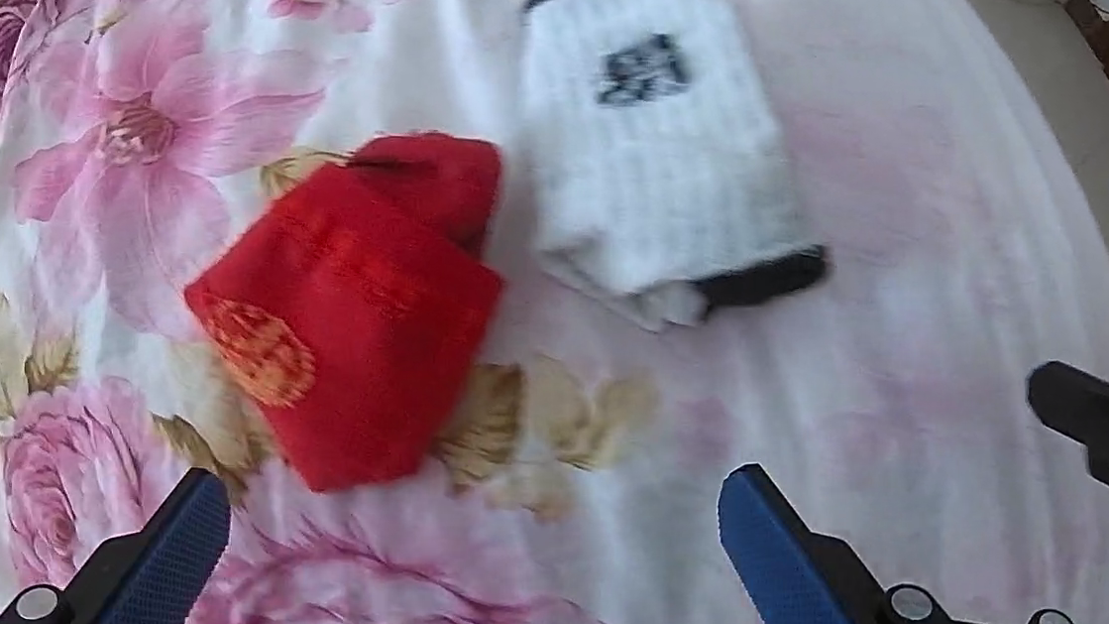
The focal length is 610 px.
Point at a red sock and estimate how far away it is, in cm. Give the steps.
Pixel: (350, 311)
Endpoints: (310, 178), (455, 405)
Apparent size = √((455 - 310)² + (405 - 178)²) = 269 px
Actual size ≈ 6.8 cm
Distance from the camera = focal length · actual size / apparent size = 610 · 6.8 / 269 = 15.4 cm
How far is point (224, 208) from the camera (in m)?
0.182
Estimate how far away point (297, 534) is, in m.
0.157
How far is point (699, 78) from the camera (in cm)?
13.8
